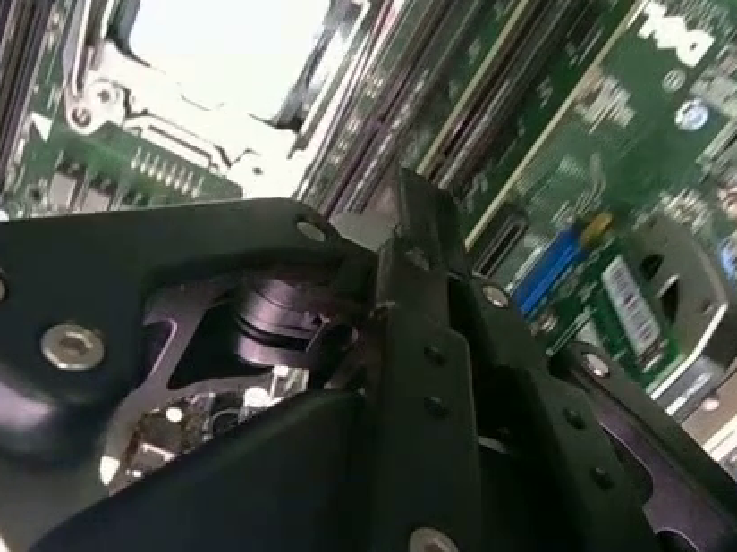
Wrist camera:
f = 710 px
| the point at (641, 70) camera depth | 18.5 cm |
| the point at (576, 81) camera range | 16.0 cm |
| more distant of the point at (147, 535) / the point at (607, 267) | The point at (607, 267) |
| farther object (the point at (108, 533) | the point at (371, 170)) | The point at (371, 170) |
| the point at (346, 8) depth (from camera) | 17.6 cm |
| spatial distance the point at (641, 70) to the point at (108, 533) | 17.4 cm |
